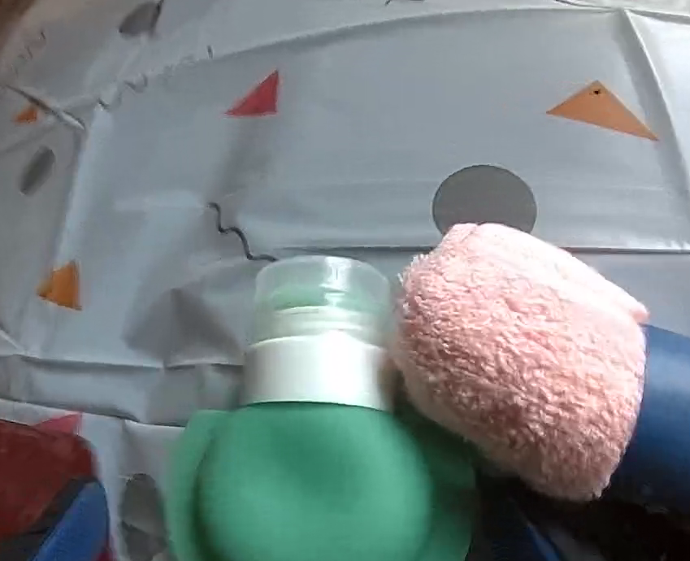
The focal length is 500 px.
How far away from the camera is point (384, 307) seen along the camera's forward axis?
0.116 m

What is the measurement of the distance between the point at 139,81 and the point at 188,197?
0.092 m

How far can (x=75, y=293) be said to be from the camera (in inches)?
7.07

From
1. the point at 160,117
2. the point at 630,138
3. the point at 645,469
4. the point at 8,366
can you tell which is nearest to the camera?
the point at 645,469

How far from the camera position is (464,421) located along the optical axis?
0.093 metres

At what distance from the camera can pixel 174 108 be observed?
205 millimetres

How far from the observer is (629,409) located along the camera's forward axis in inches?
3.10

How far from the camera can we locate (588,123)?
14.4 cm

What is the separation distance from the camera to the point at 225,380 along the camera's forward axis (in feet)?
0.474

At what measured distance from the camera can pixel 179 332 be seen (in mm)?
157

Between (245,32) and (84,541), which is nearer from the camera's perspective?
(84,541)

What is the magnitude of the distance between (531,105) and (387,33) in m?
0.068

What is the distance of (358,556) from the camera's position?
0.090m

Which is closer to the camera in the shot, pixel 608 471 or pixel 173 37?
pixel 608 471

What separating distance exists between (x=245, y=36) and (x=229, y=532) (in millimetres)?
209

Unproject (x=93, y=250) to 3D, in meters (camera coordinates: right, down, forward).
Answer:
(-0.102, -0.015, 0.185)

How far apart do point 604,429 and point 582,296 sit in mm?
26

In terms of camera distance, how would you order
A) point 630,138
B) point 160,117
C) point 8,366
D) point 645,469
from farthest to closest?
1. point 160,117
2. point 8,366
3. point 630,138
4. point 645,469

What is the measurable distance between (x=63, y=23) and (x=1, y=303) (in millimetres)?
224

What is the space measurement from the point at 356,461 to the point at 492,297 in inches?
1.63

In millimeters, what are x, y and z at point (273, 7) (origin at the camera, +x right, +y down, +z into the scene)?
(-32, -137, 221)

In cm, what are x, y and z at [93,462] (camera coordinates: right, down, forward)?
(-8.6, 6.1, 14.7)

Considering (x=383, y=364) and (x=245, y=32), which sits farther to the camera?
(x=245, y=32)
